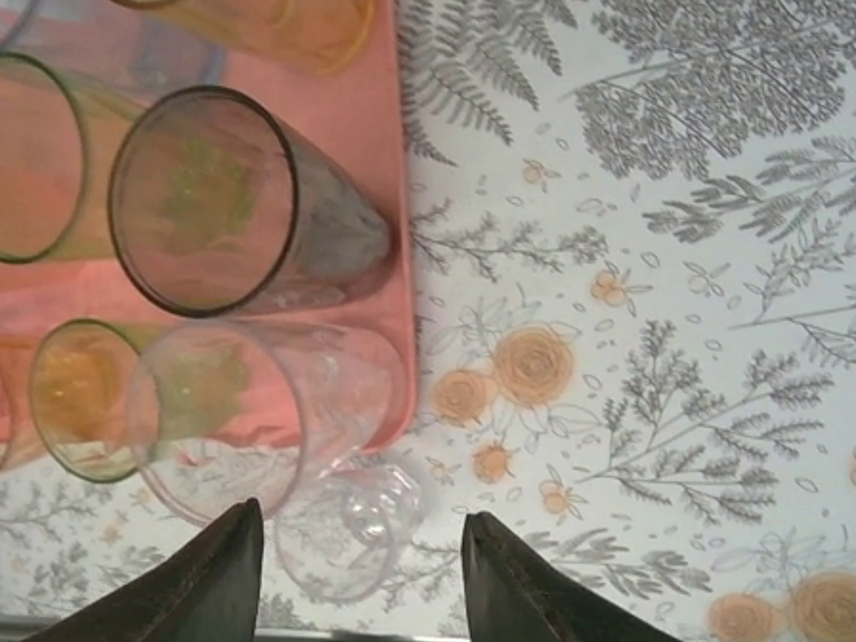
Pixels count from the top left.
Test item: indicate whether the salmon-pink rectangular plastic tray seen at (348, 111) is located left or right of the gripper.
It's left for the salmon-pink rectangular plastic tray seen at (348, 111).
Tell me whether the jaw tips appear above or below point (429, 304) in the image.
In the image, the jaw tips are below point (429, 304).
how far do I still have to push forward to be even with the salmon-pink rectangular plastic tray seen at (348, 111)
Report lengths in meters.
Around 0.297 m forward.
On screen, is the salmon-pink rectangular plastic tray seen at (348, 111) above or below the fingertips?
The salmon-pink rectangular plastic tray seen at (348, 111) appears above the fingertips in the shot.
